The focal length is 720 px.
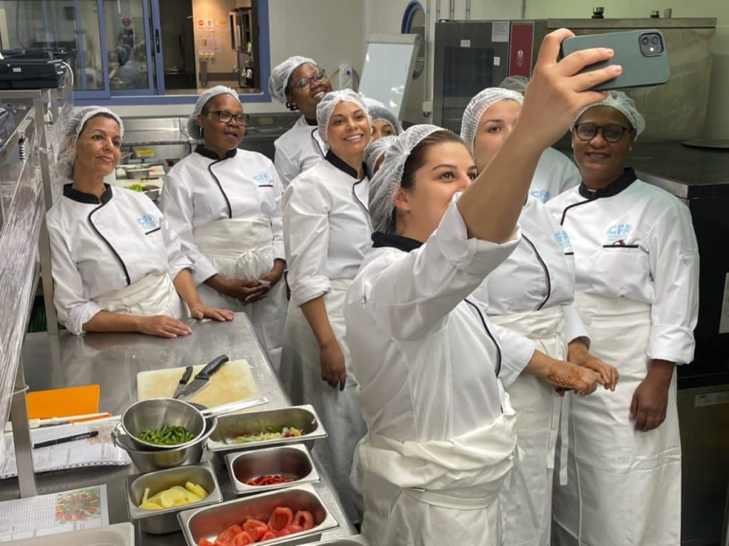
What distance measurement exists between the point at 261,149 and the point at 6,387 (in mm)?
5075

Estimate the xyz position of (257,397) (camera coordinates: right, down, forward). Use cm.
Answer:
(-27, 31, 180)

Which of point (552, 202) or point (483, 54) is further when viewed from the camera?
point (483, 54)

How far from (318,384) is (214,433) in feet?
3.24

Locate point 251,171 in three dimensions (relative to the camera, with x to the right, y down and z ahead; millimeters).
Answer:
(-481, -432, 3082)

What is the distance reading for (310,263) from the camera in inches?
93.7

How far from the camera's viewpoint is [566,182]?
2.67m

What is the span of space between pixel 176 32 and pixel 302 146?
737 centimetres

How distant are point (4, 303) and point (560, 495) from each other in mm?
1731

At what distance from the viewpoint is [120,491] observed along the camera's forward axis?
57.2 inches

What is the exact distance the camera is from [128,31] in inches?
291

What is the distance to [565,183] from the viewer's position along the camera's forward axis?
2.67 meters

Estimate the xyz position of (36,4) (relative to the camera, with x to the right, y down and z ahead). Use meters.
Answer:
(-3.25, -2.66, 7.17)

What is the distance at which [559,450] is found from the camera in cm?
214

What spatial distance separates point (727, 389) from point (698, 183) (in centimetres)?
76

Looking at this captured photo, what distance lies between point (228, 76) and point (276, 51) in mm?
3586

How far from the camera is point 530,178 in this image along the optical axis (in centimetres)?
84

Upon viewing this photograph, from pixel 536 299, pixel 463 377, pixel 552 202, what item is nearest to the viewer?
pixel 463 377

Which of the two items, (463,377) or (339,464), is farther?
(339,464)

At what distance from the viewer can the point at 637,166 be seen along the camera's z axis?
235 centimetres

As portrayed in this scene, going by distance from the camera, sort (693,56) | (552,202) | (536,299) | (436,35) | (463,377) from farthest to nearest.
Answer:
1. (436,35)
2. (693,56)
3. (552,202)
4. (536,299)
5. (463,377)

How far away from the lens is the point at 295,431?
1606 millimetres

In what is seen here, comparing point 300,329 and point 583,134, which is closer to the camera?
point 583,134
